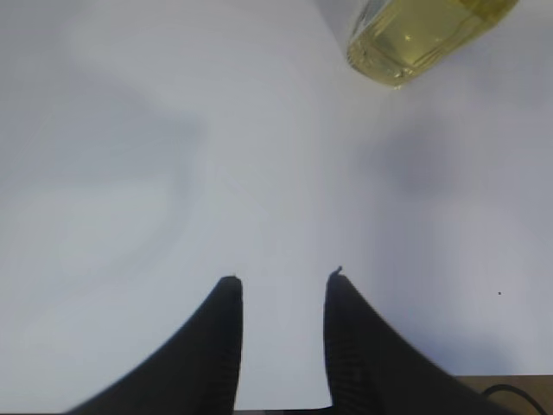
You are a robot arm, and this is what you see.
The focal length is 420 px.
Q1. How far from the camera would you say the spot at pixel x=118, y=344 is, in meters?
A1. It's 0.326 m away.

Q2. From where this photo was taken, how far away is the spot at pixel x=186, y=369, in meters?
A2. Maybe 0.074 m.

Q3. From the spot at pixel x=94, y=153, how far is the spot at pixel x=498, y=189, in meters?
A3. roughly 0.335 m

Q4. distance the spot at pixel x=199, y=83 and the spot at pixel x=297, y=220
Report lengths in meters.
A4. Looks like 0.135 m.

Q5. Camera distance of the spot at pixel x=498, y=189, in meters?
A5. 0.372 m or so.

Q6. What's the camera depth reading for the spot at pixel x=199, y=83, in meters?
A6. Around 0.338 m.

